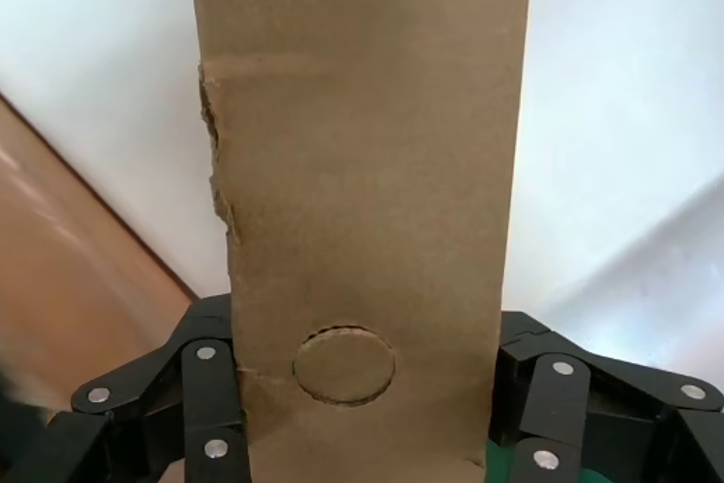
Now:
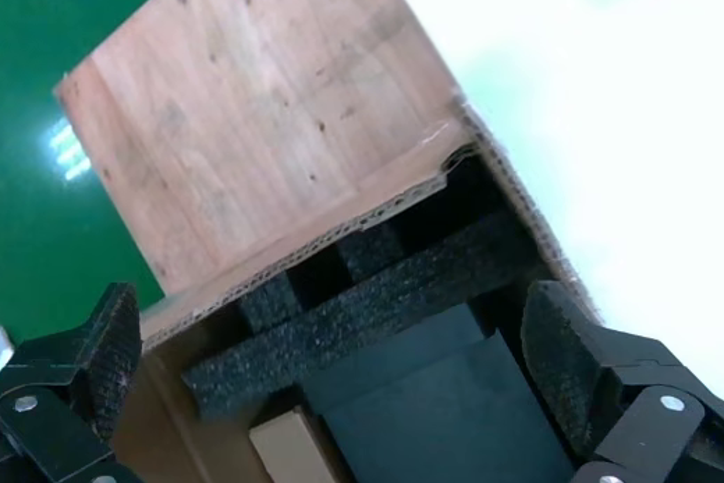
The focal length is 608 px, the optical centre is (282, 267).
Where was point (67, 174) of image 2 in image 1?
out of view
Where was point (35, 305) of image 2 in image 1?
out of view
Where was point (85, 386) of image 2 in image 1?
on the gripper
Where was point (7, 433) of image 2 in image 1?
on the gripper
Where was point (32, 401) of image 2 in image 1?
on the gripper
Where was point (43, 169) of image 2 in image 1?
out of view
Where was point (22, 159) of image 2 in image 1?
out of view
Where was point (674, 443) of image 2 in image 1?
on the gripper
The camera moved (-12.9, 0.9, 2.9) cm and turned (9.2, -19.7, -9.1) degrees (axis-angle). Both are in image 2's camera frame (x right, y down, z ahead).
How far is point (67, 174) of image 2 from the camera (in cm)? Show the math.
In image 1: out of view, so can't triangulate
Depth ~ 38.8 cm
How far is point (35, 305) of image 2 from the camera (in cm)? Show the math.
In image 1: out of view, so can't triangulate
Depth ~ 41.0 cm
